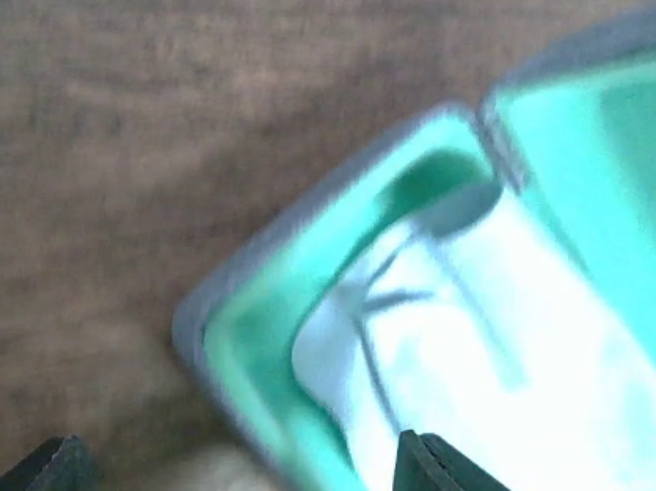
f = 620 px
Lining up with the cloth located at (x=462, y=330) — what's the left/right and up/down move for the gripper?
Right 1.6 inches, up 0.4 inches

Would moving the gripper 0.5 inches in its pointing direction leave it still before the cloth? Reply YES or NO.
YES

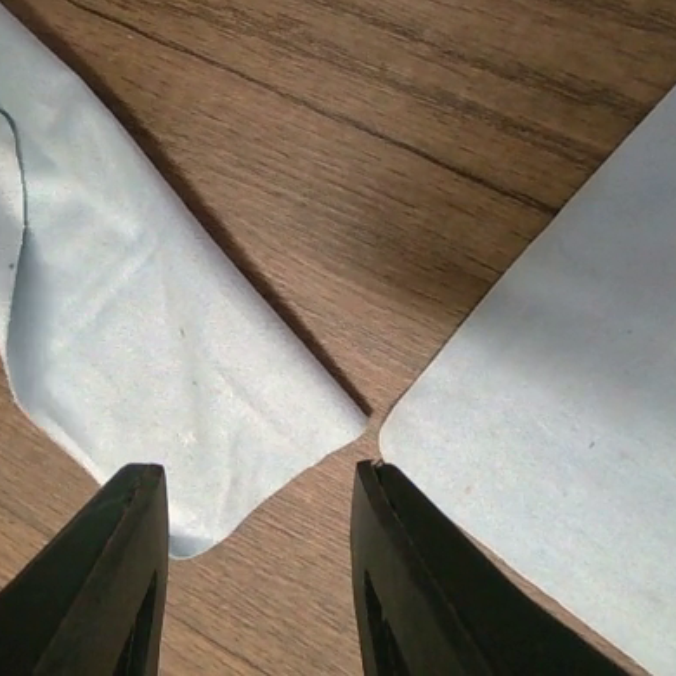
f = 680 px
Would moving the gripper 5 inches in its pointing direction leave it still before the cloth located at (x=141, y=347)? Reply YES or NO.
NO

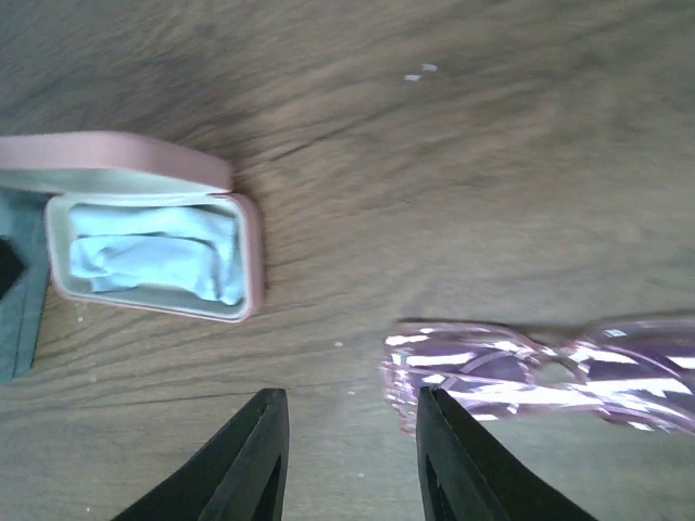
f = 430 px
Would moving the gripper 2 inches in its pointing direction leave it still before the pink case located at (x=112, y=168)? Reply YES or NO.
YES

